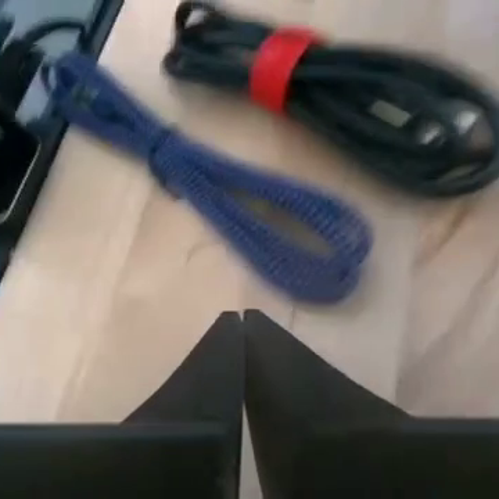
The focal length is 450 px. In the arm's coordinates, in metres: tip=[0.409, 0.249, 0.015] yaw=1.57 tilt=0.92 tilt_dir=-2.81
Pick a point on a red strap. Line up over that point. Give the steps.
Red strap: pixel (282, 49)
Where the gripper would land: (268, 352)
Offset right in the picture ≈ 0.019 m
Offset up in the picture ≈ 0.082 m
Picture right, in the arm's axes = (cos(yaw), sin(yaw)) = (cos(1.57), sin(1.57)) = (0.001, 1.000)
Picture up, in the arm's axes = (-sin(yaw), cos(yaw)) = (-1.000, 0.001)
Move = offset right × picture right + offset up × picture up = 0.019 × (0.001, 1.000) + 0.082 × (-1.000, 0.001) = (-0.082, 0.019) m
Target = tip + move = (0.409, 0.249) + (-0.082, 0.019) = (0.327, 0.268) m
Length of the move = √((-0.082)² + 0.019²) = 0.084 m
Lined up before moving (within 0.02 m)? 0.084 ≥ 0.02, so no
